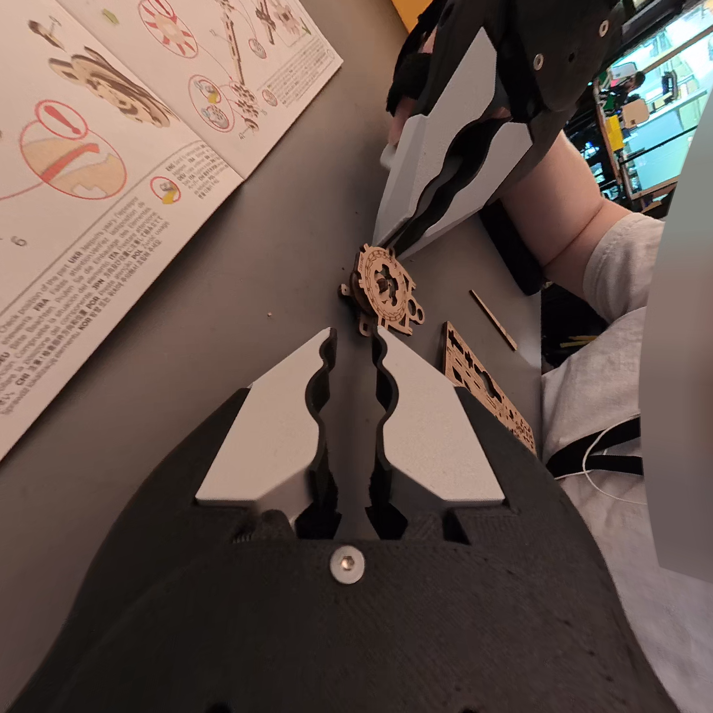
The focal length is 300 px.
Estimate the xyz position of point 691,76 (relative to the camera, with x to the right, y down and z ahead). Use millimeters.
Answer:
(4331, -3620, 3870)

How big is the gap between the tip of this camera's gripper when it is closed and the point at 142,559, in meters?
0.12

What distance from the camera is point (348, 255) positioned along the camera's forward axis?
0.600ft

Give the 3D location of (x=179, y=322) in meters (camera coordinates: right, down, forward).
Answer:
(-0.066, -0.013, 0.112)

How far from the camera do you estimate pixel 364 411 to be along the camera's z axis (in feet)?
0.55

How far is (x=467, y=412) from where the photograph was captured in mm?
85

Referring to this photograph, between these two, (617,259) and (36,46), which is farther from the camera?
(617,259)

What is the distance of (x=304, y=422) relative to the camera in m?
0.08

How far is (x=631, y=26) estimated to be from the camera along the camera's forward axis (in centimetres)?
112.6

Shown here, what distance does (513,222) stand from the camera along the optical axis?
1.218 ft

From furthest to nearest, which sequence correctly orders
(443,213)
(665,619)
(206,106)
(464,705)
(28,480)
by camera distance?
(665,619) > (443,213) > (206,106) > (28,480) > (464,705)

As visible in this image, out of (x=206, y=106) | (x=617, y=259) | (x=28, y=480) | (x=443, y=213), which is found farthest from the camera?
(x=617, y=259)

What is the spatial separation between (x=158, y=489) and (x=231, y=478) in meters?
0.01

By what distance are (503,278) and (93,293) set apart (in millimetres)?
386

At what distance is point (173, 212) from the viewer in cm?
10.1

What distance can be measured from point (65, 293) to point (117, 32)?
0.365 feet

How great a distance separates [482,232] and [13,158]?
367mm

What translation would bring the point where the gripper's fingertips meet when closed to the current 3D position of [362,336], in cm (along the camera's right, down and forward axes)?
(0.4, 0.2, 2.4)

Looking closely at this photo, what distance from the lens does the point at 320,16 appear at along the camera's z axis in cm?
20.8

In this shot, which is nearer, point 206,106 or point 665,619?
point 206,106

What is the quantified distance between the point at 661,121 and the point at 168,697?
252.64 inches

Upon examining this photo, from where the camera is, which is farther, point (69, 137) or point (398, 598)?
point (69, 137)

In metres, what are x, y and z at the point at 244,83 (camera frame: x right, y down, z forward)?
(-0.057, -0.139, 0.152)

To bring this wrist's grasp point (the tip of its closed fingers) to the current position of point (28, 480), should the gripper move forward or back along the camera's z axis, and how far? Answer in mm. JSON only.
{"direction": "back", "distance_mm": 73}

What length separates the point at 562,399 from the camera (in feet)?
1.11

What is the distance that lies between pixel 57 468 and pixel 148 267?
0.207 feet

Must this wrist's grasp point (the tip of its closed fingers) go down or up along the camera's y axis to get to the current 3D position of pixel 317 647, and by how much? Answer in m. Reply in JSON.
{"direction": "down", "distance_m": 0.055}
